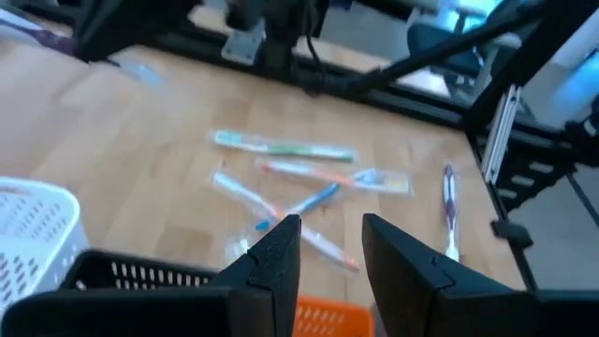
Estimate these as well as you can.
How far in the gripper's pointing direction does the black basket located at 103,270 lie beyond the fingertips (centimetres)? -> 9.0
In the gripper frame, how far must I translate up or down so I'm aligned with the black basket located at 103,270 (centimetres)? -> 9.2 down
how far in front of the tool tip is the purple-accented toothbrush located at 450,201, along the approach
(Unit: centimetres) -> 27.4
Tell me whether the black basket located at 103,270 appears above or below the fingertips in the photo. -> below
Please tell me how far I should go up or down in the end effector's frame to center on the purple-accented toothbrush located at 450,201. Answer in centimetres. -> 12.2 down
